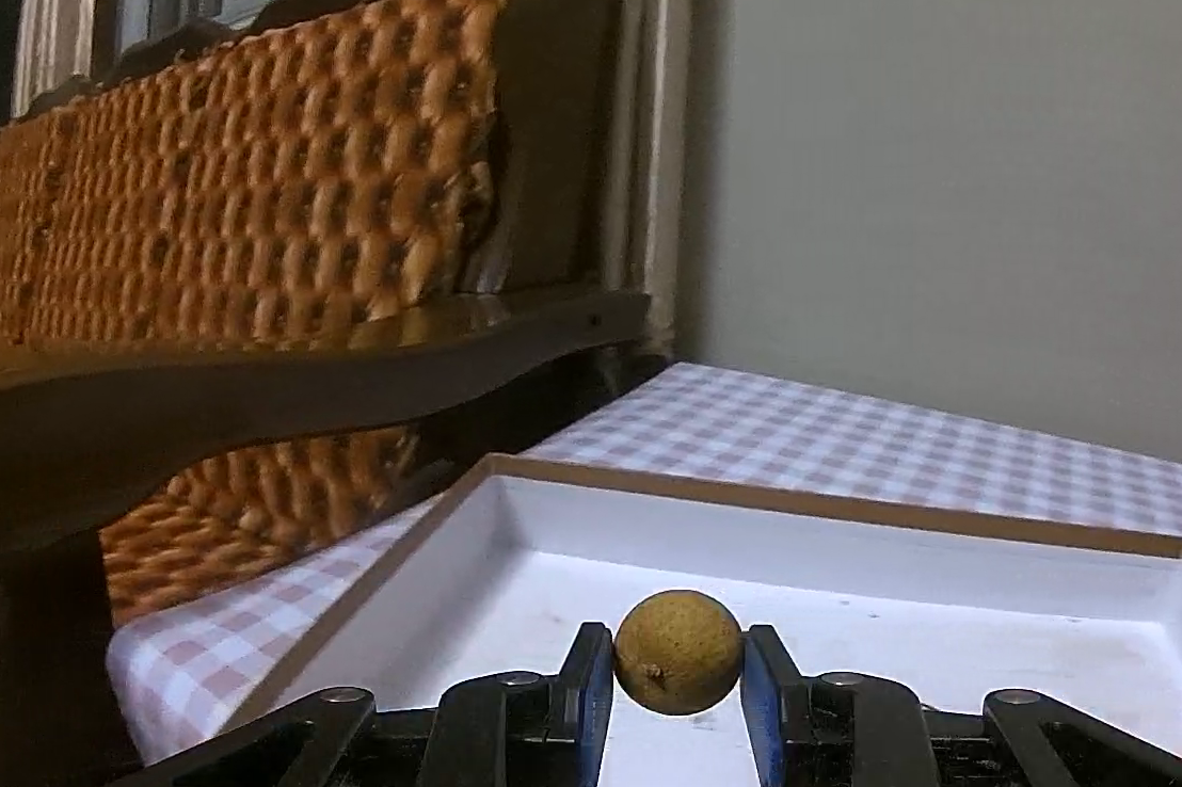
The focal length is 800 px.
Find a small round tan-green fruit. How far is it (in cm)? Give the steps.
Location: (676, 652)
Edges: (679, 590), (679, 715)
Size in the image = 715 − 590 = 125 px
True size ≈ 2.3 cm
Depth = focal length × true size ÷ size in the image = 800 × 2.3 ÷ 125 = 14.7 cm
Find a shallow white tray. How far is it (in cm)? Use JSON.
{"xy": [509, 569], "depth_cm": 33.6}
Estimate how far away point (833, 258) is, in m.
0.665
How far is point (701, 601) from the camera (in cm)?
14.8
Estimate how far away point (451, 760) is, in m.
0.081
